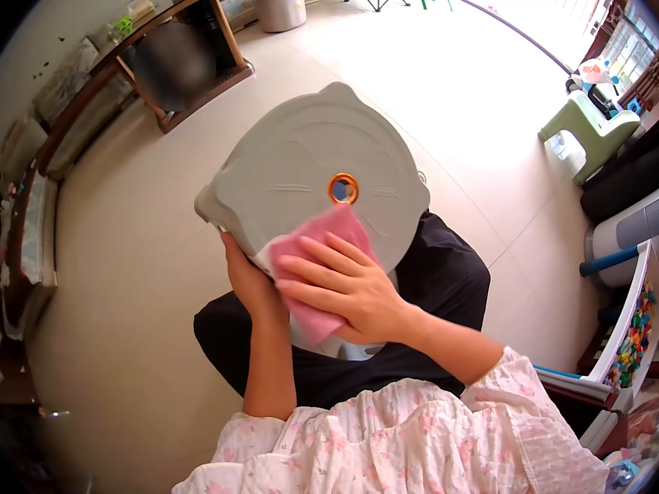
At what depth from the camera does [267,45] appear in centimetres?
130.5

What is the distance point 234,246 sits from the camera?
28.2 cm

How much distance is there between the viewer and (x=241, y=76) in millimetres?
1149

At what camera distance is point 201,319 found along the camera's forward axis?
415 mm

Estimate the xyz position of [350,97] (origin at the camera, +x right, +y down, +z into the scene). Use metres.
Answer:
(0.025, -0.182, 0.270)

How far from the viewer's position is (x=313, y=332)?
0.236 metres

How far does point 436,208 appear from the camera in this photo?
32.46 inches

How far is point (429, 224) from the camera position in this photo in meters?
0.675

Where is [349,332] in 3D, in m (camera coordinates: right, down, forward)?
(0.021, 0.089, 0.253)

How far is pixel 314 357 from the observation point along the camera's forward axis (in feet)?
1.500

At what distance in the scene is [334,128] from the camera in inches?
10.57

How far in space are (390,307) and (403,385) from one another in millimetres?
145

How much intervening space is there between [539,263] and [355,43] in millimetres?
1688

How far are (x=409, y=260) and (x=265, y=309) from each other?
502 millimetres

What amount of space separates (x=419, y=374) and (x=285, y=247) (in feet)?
1.110

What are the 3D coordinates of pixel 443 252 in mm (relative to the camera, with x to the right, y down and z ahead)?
(280, 13, 579)

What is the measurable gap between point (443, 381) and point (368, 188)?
0.383 metres

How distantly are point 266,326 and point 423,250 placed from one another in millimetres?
485
